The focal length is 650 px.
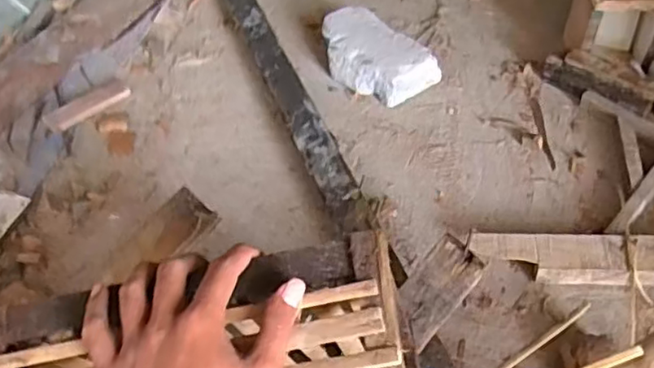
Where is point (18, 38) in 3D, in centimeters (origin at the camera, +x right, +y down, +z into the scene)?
(-58.4, -27.6, 126.6)

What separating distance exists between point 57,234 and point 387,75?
0.565m

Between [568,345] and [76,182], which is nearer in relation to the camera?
[568,345]

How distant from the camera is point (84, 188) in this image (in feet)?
3.374

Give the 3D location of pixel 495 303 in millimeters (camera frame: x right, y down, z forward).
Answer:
(225, 159, 846)

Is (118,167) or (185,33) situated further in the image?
(185,33)

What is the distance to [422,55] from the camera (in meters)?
1.083

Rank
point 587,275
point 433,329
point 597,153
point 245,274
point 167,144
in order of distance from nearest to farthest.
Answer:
point 245,274 → point 433,329 → point 587,275 → point 597,153 → point 167,144

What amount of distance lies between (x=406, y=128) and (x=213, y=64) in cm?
38.7

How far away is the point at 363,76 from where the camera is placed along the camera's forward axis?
42.82 inches

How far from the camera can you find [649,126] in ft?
3.154

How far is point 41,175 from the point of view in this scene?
41.29 inches

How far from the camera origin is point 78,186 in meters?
1.030

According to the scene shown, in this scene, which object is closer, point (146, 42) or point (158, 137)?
point (158, 137)

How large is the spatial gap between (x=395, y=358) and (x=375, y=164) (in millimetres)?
622

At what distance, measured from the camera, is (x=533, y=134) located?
3.338 feet

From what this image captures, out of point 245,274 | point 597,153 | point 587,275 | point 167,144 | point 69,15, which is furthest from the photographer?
point 69,15

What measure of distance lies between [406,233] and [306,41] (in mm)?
470

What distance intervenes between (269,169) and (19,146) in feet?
1.352

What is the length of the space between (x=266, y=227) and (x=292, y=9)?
1.706 feet

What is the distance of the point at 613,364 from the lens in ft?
2.223

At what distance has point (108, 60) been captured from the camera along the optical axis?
1199 millimetres

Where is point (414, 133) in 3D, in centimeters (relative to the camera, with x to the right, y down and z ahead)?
(14.4, -8.2, 105.3)
